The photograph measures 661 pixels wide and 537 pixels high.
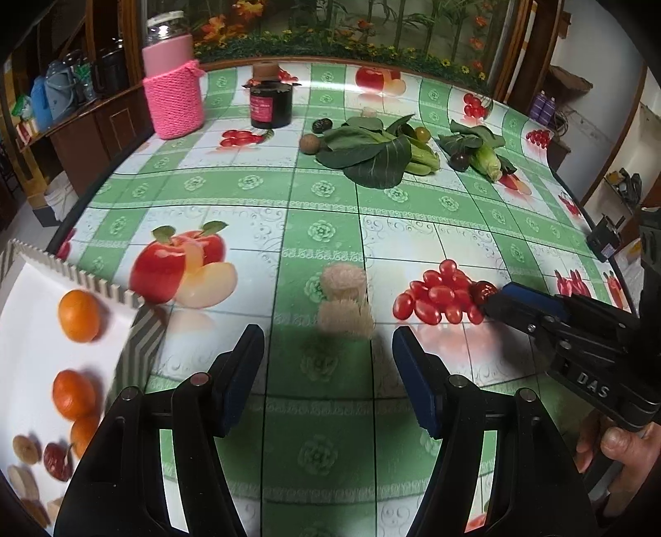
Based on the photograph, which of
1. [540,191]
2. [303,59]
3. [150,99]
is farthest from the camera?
[303,59]

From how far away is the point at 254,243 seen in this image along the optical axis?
0.18 metres

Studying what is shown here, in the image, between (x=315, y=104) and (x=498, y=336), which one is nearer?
(x=498, y=336)

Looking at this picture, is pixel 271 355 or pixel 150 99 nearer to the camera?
pixel 271 355

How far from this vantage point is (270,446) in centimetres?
10.5

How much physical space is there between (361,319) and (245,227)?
0.12 metres

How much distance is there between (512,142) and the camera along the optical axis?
0.38 m

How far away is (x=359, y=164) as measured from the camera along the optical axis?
233 mm

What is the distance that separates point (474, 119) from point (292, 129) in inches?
14.17

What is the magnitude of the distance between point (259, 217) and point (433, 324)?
151 mm

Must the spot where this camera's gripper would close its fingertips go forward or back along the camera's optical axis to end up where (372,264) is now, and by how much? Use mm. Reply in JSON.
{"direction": "forward", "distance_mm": 48}

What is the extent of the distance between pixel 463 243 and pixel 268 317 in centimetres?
17.2

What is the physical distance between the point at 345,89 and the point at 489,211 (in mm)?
317

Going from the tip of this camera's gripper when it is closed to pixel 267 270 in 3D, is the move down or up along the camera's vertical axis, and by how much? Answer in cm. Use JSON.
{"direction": "up", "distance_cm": 3.4}

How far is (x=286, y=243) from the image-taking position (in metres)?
0.18

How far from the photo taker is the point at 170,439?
9.6cm

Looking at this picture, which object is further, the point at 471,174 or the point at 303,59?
the point at 303,59

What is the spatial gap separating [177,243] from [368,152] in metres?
0.19

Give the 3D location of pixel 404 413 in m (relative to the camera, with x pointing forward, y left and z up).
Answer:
(0.122, -0.043, -0.080)

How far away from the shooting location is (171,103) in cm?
22.9

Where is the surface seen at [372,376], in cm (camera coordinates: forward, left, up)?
(13.4, -2.5, -6.0)

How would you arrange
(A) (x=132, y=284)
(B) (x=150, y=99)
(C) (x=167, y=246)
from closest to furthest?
(A) (x=132, y=284) < (C) (x=167, y=246) < (B) (x=150, y=99)

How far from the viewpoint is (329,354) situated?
5.47 inches

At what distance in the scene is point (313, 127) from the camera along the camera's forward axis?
11.03 inches

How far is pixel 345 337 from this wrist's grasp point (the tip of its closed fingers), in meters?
0.02

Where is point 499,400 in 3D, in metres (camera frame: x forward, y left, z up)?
(0.066, -0.061, -0.046)

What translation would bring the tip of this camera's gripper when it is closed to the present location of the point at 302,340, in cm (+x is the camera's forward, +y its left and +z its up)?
(1.2, 1.4, -0.6)
